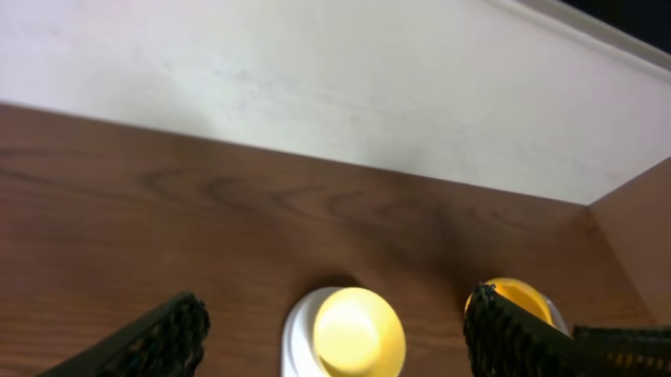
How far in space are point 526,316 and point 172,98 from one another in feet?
1.814

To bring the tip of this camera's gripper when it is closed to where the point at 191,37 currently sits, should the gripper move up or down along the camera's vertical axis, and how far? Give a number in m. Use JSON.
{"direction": "up", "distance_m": 0.232}

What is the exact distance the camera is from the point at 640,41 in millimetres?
581

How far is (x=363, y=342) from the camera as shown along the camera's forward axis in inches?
17.52

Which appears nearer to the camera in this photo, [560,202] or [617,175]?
[617,175]

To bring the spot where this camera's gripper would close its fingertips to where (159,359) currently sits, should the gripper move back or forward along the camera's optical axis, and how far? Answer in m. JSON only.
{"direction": "back", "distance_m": 0.018}

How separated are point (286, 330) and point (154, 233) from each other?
22.0cm

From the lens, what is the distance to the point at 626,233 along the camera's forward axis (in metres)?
0.875

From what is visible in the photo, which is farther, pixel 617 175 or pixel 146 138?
pixel 617 175

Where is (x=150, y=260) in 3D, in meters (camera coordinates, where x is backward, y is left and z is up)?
(-0.436, 0.242, -0.092)

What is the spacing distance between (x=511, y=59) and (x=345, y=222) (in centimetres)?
37.6

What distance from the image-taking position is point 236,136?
1.935 ft

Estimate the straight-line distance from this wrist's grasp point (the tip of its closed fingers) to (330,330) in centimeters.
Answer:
37.1

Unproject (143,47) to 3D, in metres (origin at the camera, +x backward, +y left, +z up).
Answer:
(-0.445, 0.258, 0.187)

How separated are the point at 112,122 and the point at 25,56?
12.3 centimetres

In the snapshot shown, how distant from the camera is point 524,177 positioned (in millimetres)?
809

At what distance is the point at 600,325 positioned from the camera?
71.4cm

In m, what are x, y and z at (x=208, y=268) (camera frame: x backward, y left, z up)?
(-0.459, 0.176, -0.108)

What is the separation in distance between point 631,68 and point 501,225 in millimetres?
370

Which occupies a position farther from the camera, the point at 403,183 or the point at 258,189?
the point at 403,183

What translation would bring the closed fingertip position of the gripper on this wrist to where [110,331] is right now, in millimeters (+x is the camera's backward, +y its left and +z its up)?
(-284, 255, -127)

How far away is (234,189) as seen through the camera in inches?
21.35

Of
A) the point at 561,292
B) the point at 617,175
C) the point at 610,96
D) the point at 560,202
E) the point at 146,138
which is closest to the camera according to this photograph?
the point at 146,138

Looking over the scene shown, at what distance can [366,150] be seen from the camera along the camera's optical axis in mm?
662

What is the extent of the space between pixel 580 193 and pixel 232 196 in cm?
89.6

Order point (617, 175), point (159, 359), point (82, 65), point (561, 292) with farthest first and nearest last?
point (617, 175)
point (561, 292)
point (82, 65)
point (159, 359)

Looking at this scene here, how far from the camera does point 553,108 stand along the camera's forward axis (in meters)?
0.634
